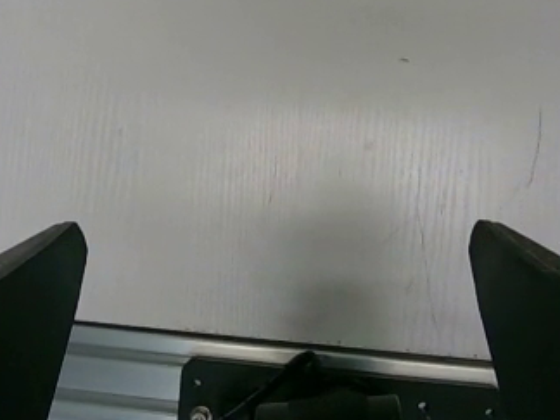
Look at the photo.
Q1. Point (261, 154) — depth?
A) 208 cm
B) 95 cm
C) 43 cm
A1. C) 43 cm

Q2. Which one is more distant from the lens: point (14, 407) or point (474, 94)?
A) point (474, 94)
B) point (14, 407)
A2. A) point (474, 94)

Q3. Please tell me the depth of point (70, 213) as seen from the camera.
A) 200 cm
B) 21 cm
C) 44 cm
D) 94 cm
A3. C) 44 cm

